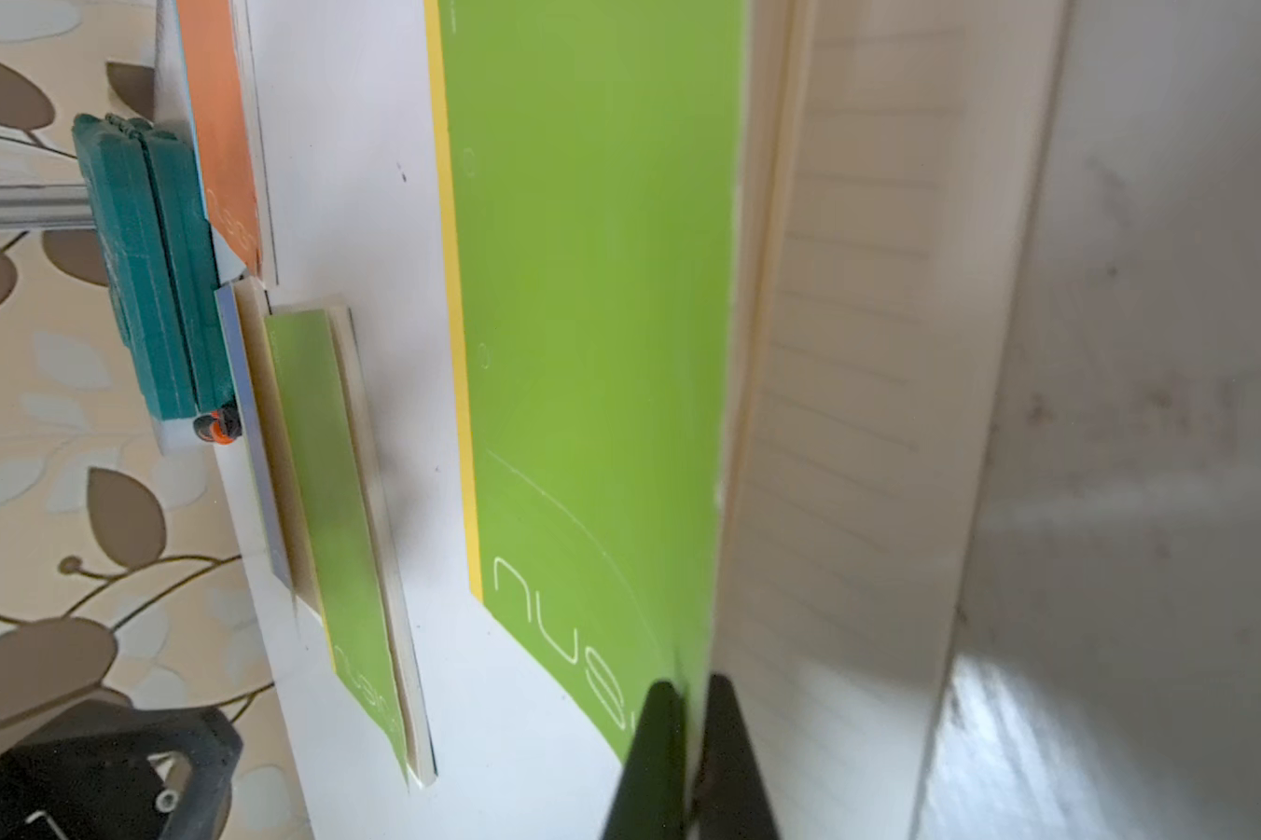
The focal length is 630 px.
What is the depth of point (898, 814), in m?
0.10
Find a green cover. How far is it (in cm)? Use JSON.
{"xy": [313, 405], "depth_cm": 32.1}
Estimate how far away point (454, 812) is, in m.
0.29
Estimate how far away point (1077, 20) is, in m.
0.07
